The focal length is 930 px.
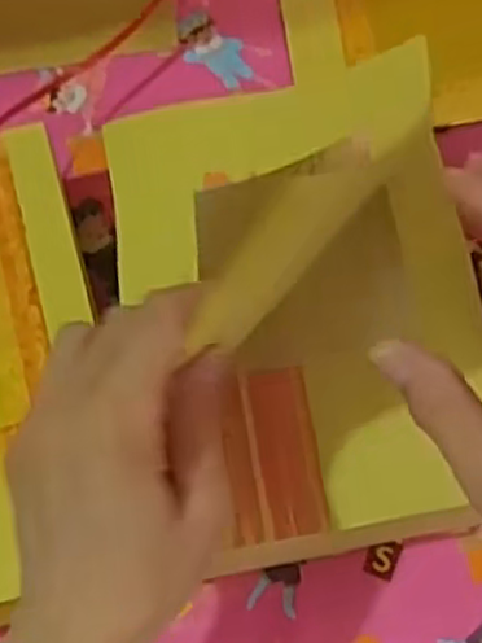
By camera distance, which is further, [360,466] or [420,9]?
[420,9]

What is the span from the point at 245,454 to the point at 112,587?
121 millimetres

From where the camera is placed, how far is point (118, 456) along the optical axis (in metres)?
0.30

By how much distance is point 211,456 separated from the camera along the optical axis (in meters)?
0.32

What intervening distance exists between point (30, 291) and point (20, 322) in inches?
0.67

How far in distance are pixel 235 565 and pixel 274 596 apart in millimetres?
59

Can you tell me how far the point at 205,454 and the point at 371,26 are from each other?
13.58 inches

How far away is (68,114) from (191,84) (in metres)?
0.07

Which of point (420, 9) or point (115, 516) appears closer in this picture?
point (115, 516)

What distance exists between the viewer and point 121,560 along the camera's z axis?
0.29m

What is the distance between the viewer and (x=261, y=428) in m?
0.41

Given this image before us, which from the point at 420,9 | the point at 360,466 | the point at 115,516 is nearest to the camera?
the point at 115,516

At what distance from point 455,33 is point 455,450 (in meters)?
0.36

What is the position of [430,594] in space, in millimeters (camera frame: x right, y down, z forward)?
(91, 131, 429)

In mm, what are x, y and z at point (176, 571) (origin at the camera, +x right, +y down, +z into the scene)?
(-21, 82, 302)

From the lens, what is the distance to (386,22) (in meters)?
0.57

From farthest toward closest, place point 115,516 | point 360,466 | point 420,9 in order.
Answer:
1. point 420,9
2. point 360,466
3. point 115,516

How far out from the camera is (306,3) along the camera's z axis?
0.58 m

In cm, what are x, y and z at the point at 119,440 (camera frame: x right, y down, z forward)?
(-3.8, 3.8, 29.9)

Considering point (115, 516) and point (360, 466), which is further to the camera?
point (360, 466)

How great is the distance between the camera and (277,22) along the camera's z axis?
579 millimetres

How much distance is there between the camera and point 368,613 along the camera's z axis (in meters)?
0.43

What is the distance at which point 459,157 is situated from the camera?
0.51m
